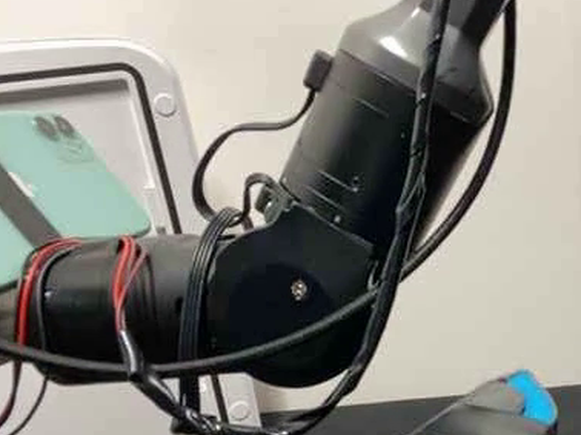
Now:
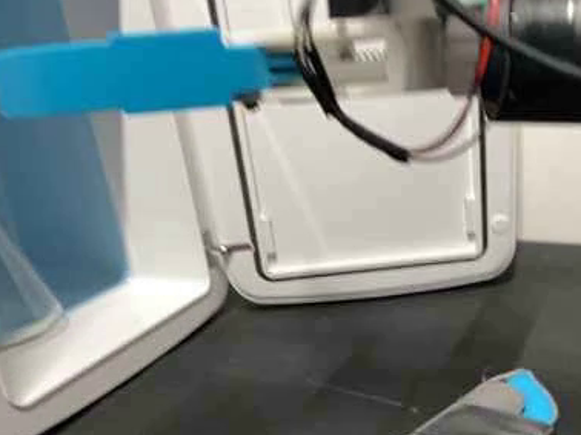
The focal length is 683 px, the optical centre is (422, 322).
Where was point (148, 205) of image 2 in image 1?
out of view
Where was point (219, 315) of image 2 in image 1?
out of view
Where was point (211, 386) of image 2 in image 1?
out of view
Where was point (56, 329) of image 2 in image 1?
out of view
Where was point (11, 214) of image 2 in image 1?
out of view
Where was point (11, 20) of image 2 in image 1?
out of view
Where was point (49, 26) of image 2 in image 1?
out of view
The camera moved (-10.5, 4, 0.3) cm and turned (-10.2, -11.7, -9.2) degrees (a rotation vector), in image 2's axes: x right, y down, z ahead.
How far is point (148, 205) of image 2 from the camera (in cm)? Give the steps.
Same point in image 1: out of view, so can't triangulate
Depth ≈ 59.3 cm
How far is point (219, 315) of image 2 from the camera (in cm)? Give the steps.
Same point in image 1: out of view, so can't triangulate
Depth ≈ 62.1 cm
